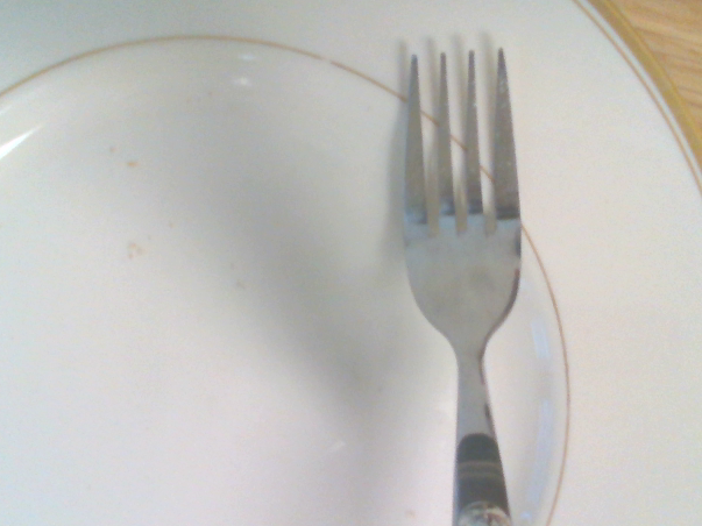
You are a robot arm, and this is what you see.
**Question:** Locate the fork and estimate the distance from the camera (meters).
**Answer:** (461,255), 0.17 m

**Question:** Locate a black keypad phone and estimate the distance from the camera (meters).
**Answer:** Not found.

